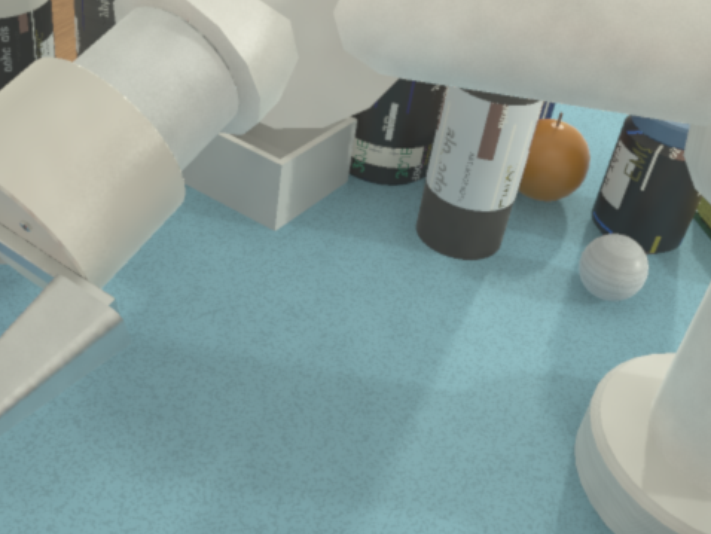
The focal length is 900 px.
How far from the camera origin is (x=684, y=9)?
1.098 feet

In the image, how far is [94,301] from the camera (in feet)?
1.025

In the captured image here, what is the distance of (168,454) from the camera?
43.3 centimetres

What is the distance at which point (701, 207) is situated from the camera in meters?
0.665

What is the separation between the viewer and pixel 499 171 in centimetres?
55.2

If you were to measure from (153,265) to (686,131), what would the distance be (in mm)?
343

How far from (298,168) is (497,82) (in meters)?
0.221

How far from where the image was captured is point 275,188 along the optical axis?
0.570 m

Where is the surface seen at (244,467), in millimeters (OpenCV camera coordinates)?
(-53, 97, 433)

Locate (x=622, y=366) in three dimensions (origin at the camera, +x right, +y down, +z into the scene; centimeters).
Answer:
(14.3, 5.3, 47.8)

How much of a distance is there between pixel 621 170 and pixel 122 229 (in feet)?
1.258

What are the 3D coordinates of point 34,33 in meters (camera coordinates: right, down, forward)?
(-0.164, -0.119, 0.460)

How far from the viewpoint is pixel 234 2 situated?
35.8cm

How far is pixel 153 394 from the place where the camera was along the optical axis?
46.2 cm

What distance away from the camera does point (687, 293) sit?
599 mm
